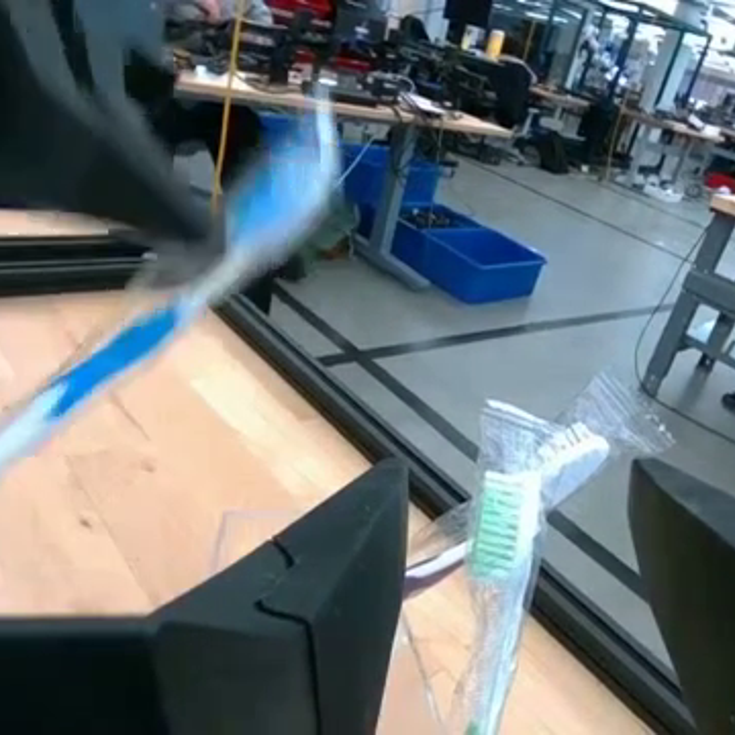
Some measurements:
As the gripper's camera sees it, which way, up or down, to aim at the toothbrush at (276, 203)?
Up

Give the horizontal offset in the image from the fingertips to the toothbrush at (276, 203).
6.2 cm to the left

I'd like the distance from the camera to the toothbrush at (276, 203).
19.0 cm

